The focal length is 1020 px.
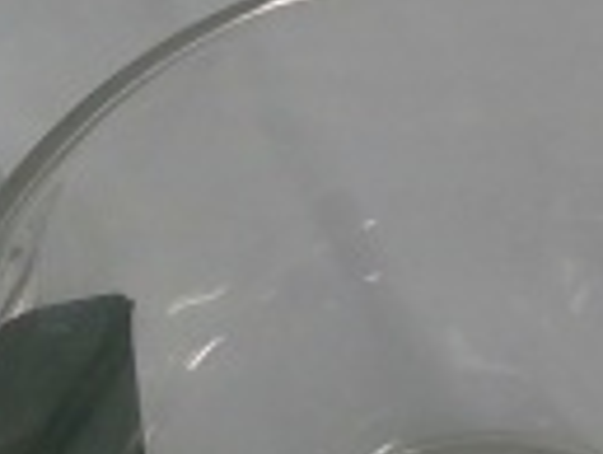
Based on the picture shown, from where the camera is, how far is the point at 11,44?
0.721 feet

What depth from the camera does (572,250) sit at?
14.1cm

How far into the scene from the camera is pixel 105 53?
0.703ft

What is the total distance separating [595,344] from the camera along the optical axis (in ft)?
0.432

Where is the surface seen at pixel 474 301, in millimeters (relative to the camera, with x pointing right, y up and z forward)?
(24, -10, 138)

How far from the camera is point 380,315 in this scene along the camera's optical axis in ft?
0.450

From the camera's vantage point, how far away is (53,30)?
0.724 feet

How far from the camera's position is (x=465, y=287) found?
0.140 meters

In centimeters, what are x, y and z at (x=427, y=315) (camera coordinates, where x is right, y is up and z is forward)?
(1.7, -1.2, 13.8)

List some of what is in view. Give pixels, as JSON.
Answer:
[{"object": "glass", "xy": [586, 437]}]

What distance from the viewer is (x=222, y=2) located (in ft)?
0.716
